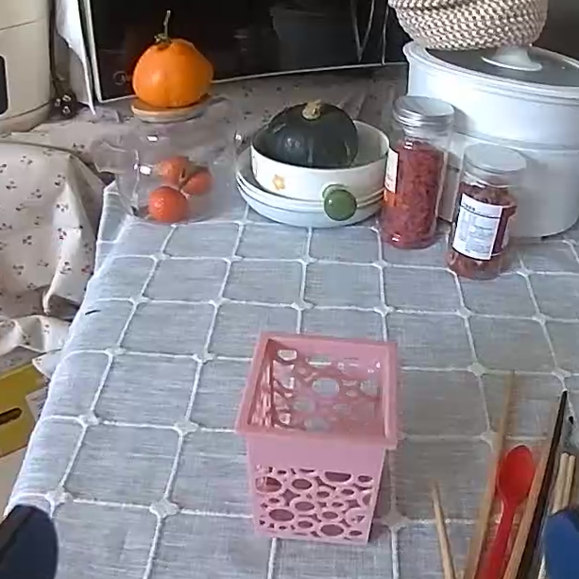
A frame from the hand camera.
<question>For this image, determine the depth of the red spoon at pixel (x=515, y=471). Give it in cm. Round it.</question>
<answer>36 cm</answer>
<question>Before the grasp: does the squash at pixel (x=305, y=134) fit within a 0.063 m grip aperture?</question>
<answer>No</answer>
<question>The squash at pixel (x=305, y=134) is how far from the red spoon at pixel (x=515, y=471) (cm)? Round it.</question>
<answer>39 cm</answer>
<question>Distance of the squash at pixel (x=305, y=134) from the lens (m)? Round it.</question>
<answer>0.56 m</answer>
